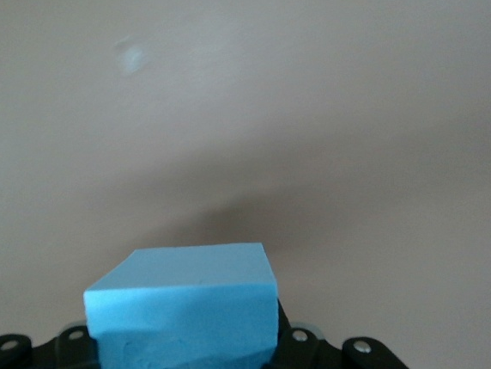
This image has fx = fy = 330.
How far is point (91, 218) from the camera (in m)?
0.312
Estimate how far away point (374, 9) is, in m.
0.276
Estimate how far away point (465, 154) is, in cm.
30.0
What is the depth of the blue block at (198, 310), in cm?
10.7
